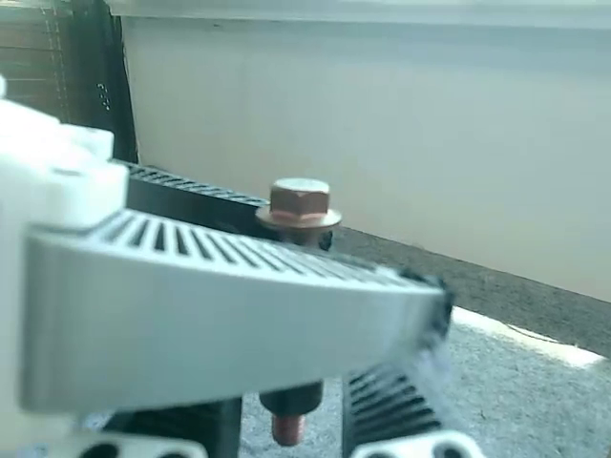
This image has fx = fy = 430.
Distance of the spot at pixel (176, 113) from the lens, in cm?
Around 68.8 cm.
Distance of the spot at pixel (240, 102) from the lens, in cm?
Around 60.4 cm.
Distance of the spot at pixel (501, 184) from the lens, in cm?
Around 44.1 cm.
